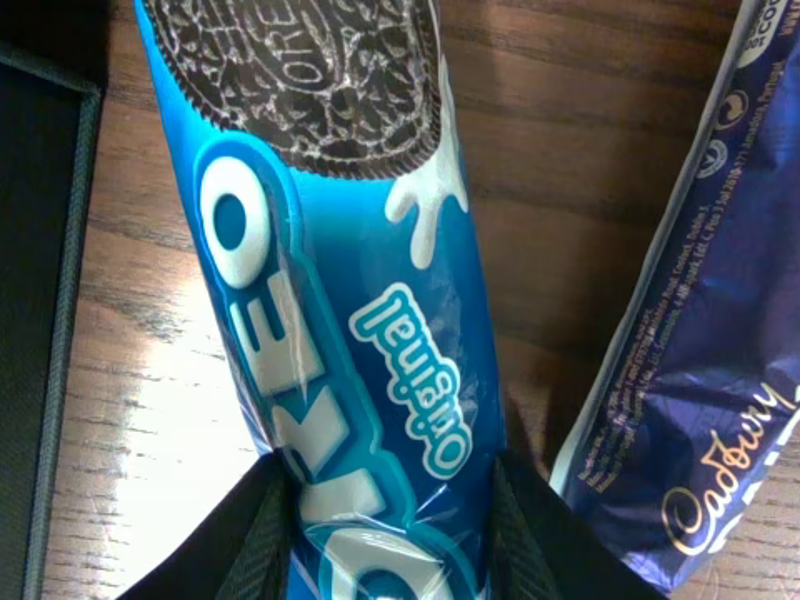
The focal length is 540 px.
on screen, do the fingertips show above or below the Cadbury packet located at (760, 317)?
Below.
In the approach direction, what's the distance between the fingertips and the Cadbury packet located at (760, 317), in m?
0.009 meters.
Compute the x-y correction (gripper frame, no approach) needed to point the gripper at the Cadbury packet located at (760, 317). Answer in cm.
Right by 6.4 centimeters and up by 3.1 centimeters.
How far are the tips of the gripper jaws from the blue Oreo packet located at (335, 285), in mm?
43 millimeters.
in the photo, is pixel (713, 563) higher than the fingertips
No.
